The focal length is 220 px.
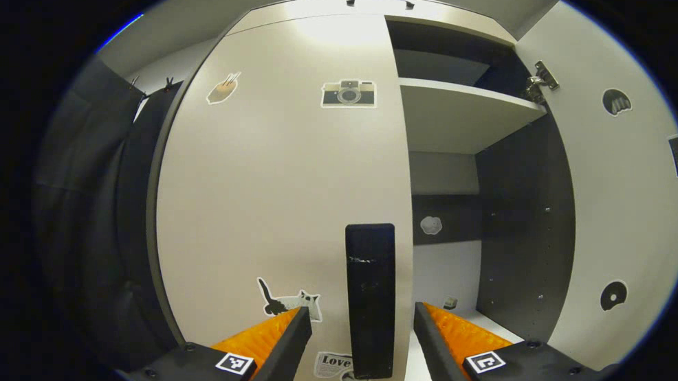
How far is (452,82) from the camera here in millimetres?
413

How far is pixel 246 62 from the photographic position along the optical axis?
21.2cm

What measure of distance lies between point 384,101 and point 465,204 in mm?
388

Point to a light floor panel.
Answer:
[417, 379]

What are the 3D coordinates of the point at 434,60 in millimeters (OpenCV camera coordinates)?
(186, -310, 347)

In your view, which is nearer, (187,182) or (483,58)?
(187,182)

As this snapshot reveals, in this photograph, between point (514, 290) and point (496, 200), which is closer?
point (514, 290)

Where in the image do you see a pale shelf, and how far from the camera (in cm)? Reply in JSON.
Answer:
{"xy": [464, 112], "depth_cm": 28.3}

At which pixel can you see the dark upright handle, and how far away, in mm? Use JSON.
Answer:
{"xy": [370, 301], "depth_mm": 121}

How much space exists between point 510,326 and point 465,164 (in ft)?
1.426

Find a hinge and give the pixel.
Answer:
(542, 79)

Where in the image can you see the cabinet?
(306, 19)

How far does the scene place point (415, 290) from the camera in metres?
0.430

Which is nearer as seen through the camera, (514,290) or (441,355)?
(441,355)

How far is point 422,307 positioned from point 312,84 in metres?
0.238

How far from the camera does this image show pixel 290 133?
18.4 cm

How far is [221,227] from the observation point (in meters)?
0.172

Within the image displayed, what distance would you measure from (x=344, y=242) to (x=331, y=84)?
167 millimetres

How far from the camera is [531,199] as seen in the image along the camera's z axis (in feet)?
0.880

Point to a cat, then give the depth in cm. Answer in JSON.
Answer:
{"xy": [289, 301], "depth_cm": 15.8}

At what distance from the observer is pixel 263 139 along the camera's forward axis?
0.606 ft

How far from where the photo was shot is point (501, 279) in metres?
0.324

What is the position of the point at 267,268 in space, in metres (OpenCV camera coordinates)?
(-0.061, 0.072, 0.164)
